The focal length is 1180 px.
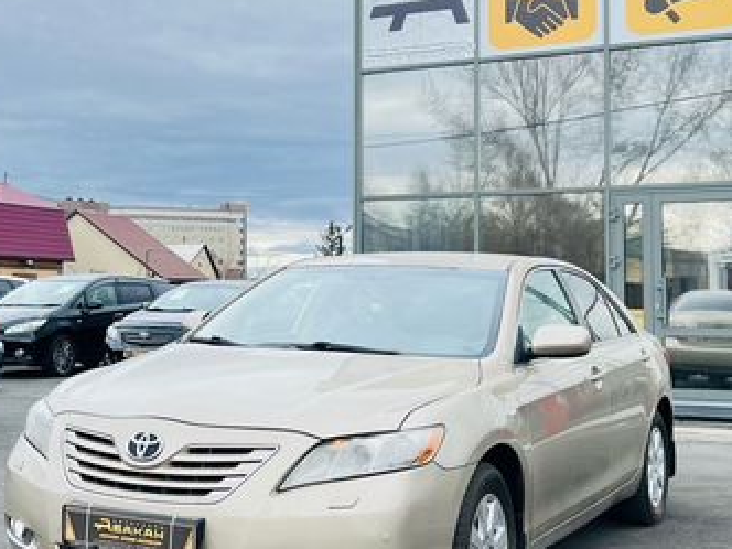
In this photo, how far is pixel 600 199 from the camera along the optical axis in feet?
49.8

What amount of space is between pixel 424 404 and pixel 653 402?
3.00m

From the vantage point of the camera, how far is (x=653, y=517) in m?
7.06

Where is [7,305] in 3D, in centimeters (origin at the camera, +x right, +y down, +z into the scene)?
(-546, 47, 1769)

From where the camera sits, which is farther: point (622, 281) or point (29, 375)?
point (29, 375)

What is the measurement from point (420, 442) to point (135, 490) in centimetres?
103

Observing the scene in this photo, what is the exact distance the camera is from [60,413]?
15.1 ft

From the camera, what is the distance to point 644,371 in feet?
22.8

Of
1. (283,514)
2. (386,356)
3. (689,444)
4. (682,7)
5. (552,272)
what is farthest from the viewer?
(682,7)

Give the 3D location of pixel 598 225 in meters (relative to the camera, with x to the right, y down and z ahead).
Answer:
(2.91, -0.62, 15.18)

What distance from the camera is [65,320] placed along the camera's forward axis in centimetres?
1752

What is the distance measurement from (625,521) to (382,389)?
3053mm

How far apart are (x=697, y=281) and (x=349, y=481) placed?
446 inches

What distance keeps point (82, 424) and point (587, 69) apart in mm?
12011

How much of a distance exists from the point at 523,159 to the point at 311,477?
1189 centimetres

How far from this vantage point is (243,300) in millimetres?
6013

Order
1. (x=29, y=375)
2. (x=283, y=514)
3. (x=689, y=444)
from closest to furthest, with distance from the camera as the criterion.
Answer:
(x=283, y=514) < (x=689, y=444) < (x=29, y=375)

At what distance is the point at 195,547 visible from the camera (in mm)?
4049

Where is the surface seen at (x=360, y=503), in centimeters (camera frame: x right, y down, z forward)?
(-2, 78, 409)

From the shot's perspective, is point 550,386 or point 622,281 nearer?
point 550,386

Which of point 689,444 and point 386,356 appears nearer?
point 386,356

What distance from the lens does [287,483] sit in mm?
4106

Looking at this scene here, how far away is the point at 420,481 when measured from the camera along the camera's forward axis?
421cm
